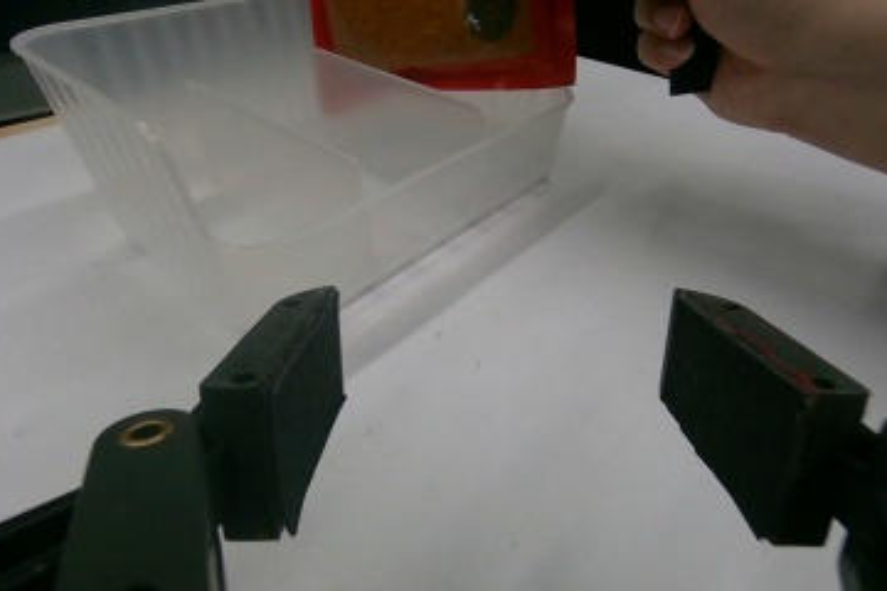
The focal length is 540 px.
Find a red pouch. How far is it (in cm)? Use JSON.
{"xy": [452, 43], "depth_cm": 29.7}
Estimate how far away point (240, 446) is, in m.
0.067
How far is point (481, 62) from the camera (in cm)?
30.1
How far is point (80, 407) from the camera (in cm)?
19.0
